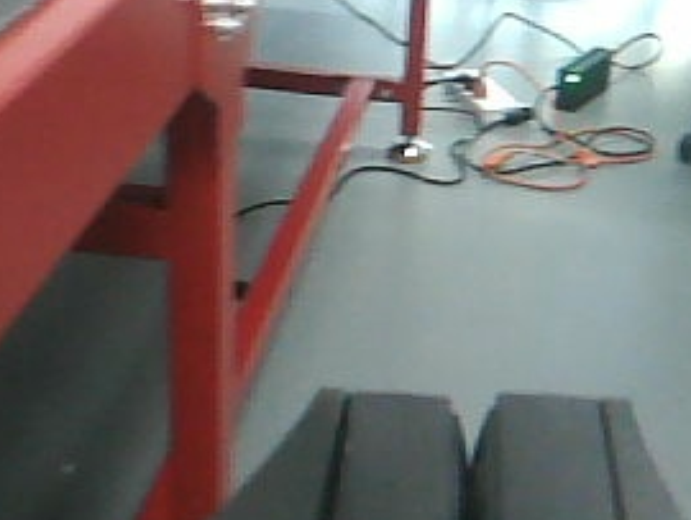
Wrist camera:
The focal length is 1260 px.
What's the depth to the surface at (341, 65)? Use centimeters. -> 267.6 cm.
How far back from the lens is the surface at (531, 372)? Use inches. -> 66.3 in.
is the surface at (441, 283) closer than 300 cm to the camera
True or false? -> True.
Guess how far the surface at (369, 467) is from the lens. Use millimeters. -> 106 mm.
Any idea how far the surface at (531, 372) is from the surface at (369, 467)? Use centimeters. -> 160.4 cm.
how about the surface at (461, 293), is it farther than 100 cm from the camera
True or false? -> True.
